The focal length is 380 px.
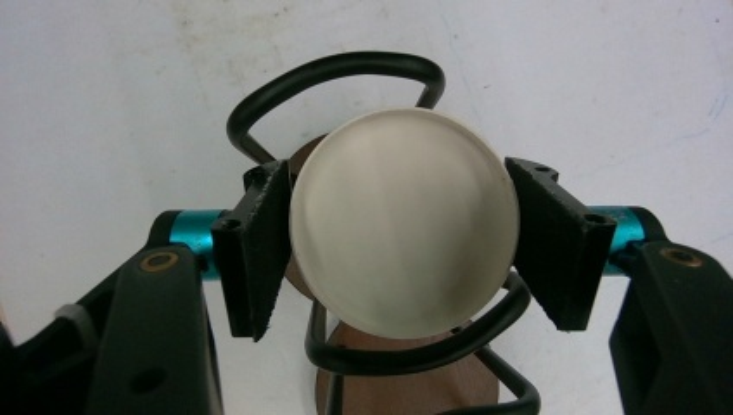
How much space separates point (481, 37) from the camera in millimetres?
245

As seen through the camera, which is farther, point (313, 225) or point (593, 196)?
point (593, 196)

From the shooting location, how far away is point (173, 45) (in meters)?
0.226

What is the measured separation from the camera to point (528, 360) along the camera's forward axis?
0.237 meters

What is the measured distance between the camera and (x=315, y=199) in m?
0.091

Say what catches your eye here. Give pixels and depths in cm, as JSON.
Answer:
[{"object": "top cup", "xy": [401, 222], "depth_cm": 9.2}]

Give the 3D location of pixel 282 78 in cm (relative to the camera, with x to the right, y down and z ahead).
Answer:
(-2.3, -3.5, 10.4)

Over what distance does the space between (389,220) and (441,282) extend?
0.020m

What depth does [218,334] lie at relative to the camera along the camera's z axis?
21.9cm

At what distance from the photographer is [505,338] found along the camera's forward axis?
236 mm

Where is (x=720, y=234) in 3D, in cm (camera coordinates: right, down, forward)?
(24.0, 1.9, 25.3)

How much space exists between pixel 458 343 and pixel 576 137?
206mm

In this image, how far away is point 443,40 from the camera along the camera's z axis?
24.2 cm

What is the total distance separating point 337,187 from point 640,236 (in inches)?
2.62

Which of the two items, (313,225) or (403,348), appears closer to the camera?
(313,225)

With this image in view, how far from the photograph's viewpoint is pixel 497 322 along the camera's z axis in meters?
0.093

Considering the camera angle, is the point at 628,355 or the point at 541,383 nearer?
the point at 628,355

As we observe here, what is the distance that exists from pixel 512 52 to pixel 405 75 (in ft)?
0.572
